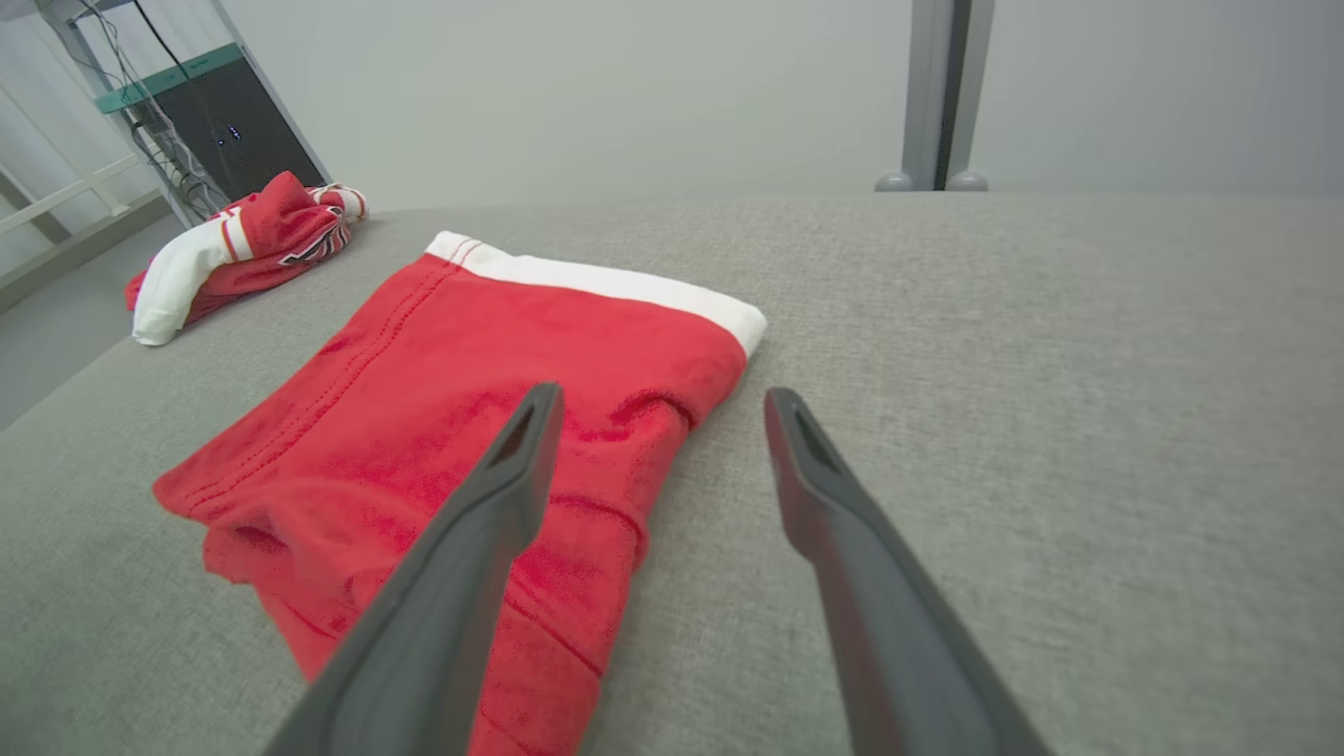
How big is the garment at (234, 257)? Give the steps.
Real size: about 17.7 cm
Edges: (133, 318), (348, 189)
Apparent size = sqrt((348 - 133)^2 + (318 - 189)^2) = 251 px
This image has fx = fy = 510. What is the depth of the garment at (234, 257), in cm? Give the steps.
Distance = focal length * real size / apparent size = 510 * 17.7 / 251 = 36.0 cm
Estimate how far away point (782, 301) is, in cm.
22.4
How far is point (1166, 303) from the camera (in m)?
0.179
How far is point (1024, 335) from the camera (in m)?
0.181
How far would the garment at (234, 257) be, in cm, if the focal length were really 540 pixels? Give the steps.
Distance = focal length * real size / apparent size = 540 * 17.7 / 251 = 38.1 cm
